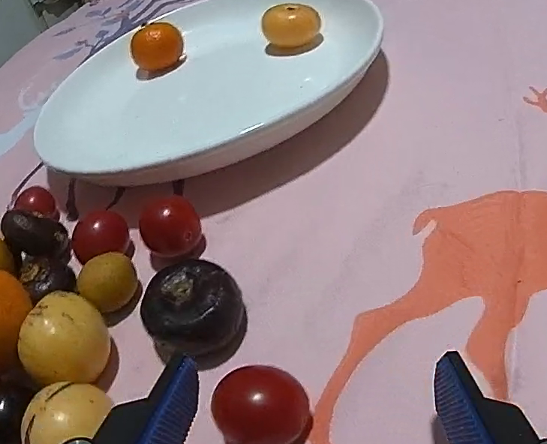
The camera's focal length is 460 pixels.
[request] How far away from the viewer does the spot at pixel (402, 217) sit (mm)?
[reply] 199 mm
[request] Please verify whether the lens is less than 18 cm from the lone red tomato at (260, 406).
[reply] Yes
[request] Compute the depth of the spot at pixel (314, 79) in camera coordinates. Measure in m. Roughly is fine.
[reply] 0.29 m
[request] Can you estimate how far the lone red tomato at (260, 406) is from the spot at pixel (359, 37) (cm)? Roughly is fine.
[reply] 26 cm
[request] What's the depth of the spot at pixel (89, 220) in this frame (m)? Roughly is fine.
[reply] 0.22 m
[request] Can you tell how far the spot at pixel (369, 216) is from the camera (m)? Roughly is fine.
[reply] 0.21 m
